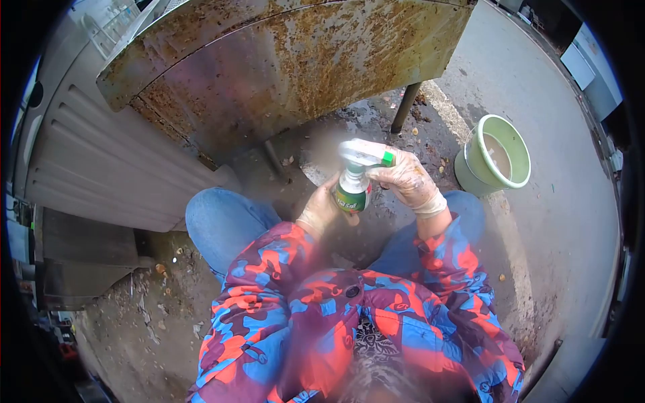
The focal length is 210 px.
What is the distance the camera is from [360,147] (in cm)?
29.4

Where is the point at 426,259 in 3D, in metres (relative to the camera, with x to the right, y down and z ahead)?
(0.181, 0.103, 0.313)

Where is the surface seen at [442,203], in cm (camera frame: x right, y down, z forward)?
(18.8, 0.5, 28.1)

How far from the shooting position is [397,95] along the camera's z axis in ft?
3.248

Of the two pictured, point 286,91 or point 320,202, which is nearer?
point 286,91

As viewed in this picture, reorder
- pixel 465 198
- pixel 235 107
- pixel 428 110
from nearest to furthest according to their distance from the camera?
1. pixel 235 107
2. pixel 465 198
3. pixel 428 110

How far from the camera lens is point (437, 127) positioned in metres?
0.917

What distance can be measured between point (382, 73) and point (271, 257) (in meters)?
0.482

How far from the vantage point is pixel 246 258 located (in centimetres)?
36.3

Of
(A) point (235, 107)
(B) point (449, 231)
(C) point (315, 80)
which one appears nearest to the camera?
(B) point (449, 231)

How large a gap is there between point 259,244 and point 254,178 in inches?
22.67

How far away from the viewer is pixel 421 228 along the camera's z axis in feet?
1.045

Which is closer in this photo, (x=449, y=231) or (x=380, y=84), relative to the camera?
(x=449, y=231)

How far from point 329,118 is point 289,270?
818 millimetres

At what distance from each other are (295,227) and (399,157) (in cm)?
23.6

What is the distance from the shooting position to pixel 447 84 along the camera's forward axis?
0.980 metres

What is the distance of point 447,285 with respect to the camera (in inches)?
11.39

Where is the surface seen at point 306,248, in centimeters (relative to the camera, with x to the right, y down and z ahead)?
(-3.1, 9.3, 38.6)

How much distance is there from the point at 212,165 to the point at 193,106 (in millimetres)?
187

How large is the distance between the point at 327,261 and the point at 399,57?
0.725m

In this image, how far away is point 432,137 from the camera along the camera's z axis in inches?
35.70

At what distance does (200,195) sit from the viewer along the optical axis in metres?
0.368
